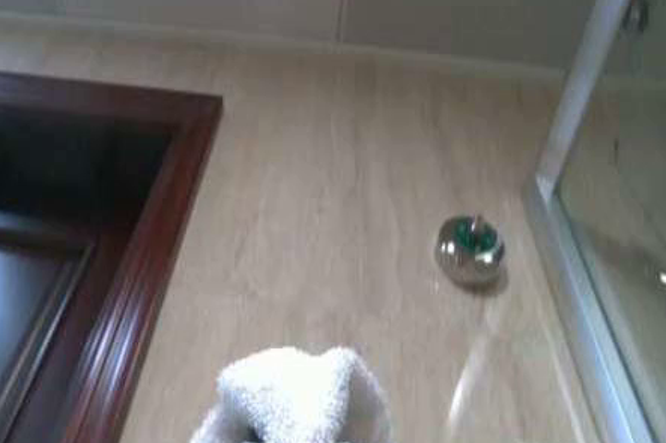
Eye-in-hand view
Q: the depth at the round metal wall fitting near (x=469, y=251), in cm? Roughly is fine. Say it as you would aloud.
A: sixty-eight centimetres
Q: To pick up the round metal wall fitting near (x=469, y=251), how wide is it across, in cm? Roughly is fine. Say it as you would aloud.
A: nine centimetres
